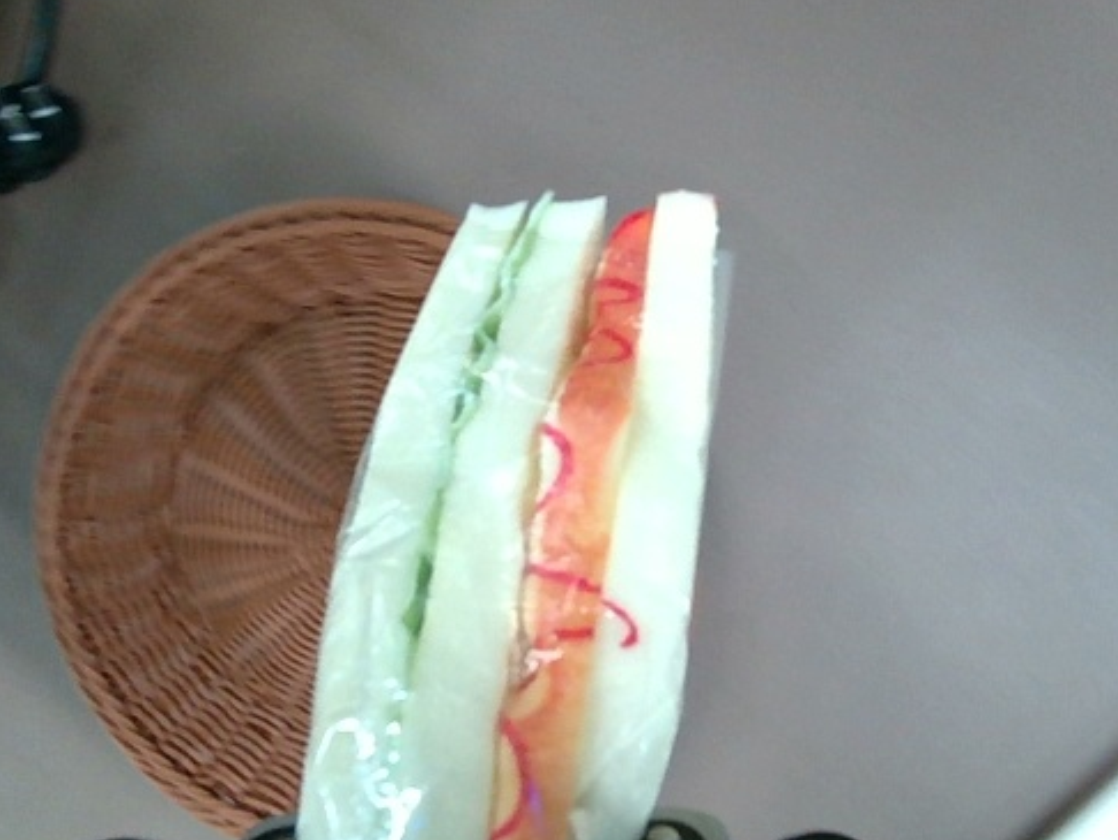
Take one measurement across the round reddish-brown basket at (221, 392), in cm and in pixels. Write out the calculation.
True size ~ 26.3 cm
Opposite edges: (132, 757), (285, 205)
Apparent size = sqrt((285 - 132)**2 + (757 - 205)**2) = 573 px
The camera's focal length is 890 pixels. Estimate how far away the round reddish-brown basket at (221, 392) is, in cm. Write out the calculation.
Depth = focal length * true size / apparent size = 890 * 26.3 / 573 = 40.8 cm
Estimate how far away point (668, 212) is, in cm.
16.3
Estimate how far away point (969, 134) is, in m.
0.380
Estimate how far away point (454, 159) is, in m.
0.410
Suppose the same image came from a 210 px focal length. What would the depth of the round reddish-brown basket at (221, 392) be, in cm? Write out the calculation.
Depth = focal length * true size / apparent size = 210 * 26.3 / 573 = 9.6 cm
